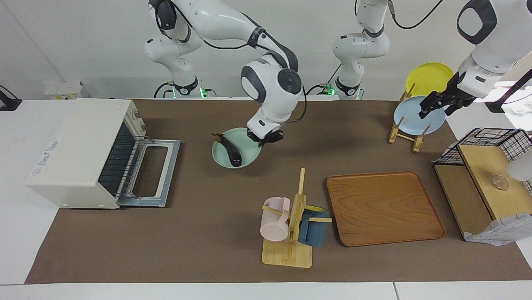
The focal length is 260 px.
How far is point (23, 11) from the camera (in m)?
1.443
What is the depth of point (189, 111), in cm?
120.0
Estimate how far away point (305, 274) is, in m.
0.795
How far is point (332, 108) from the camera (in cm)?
122.1
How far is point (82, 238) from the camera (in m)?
0.850
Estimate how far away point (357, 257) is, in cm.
83.3
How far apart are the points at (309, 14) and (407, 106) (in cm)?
85.4
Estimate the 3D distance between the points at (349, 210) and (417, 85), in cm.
66.4
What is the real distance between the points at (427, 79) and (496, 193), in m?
0.543
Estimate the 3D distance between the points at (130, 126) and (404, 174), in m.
1.082
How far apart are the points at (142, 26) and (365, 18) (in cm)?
128.4
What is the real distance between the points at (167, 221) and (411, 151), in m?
1.008
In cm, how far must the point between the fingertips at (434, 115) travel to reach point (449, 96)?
11.0
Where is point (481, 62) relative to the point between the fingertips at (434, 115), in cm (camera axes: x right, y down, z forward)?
-2.6, -9.4, -20.6
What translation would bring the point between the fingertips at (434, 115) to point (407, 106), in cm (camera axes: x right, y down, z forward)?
6.4, -7.2, 26.5
